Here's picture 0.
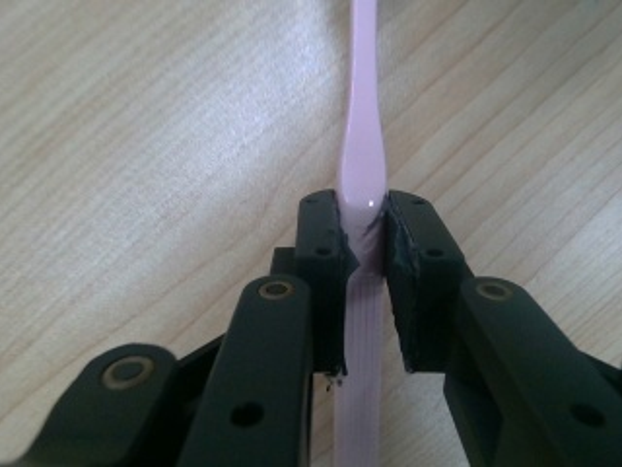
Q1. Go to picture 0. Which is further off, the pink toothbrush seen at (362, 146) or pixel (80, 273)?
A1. Pixel (80, 273)

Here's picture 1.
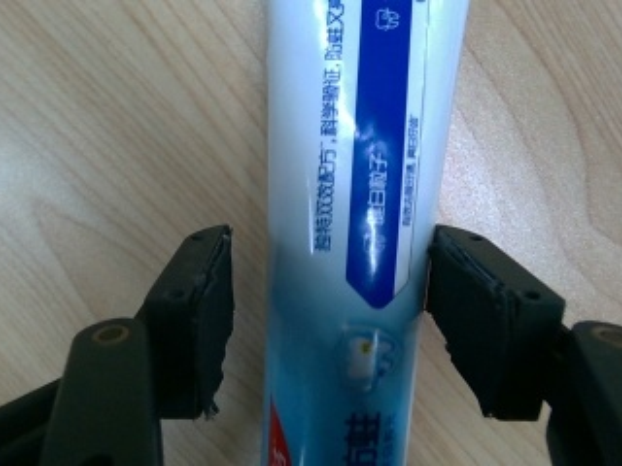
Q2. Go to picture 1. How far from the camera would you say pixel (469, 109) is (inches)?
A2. 4.6 inches

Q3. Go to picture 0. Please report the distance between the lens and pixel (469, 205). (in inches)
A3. 5.0 inches

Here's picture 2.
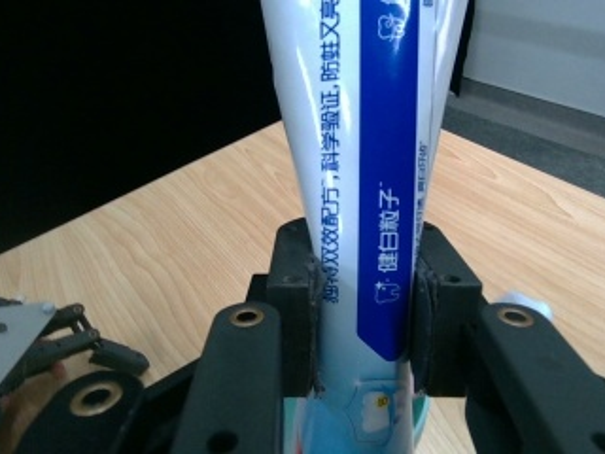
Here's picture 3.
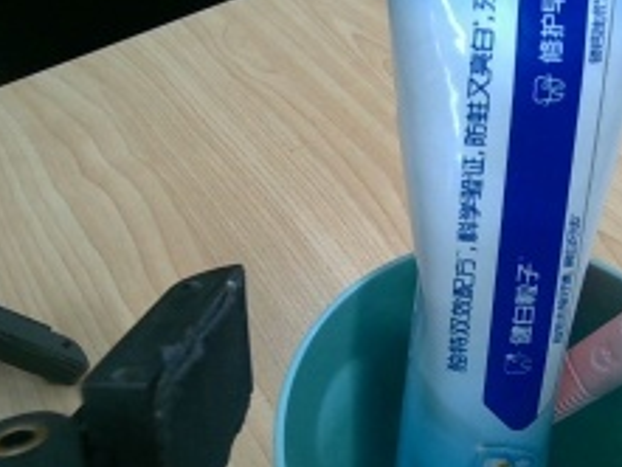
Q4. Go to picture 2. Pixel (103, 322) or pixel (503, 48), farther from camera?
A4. Pixel (503, 48)

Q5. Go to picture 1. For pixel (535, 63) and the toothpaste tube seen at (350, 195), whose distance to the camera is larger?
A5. Pixel (535, 63)

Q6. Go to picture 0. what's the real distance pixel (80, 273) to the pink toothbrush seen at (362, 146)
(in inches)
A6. 3.6 inches

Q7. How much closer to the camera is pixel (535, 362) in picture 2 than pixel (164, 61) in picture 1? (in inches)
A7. 2.2 inches

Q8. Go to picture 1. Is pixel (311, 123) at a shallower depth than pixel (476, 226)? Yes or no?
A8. Yes

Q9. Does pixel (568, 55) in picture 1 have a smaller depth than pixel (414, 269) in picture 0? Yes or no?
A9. No

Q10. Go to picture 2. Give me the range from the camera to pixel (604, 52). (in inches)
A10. 49.3 inches

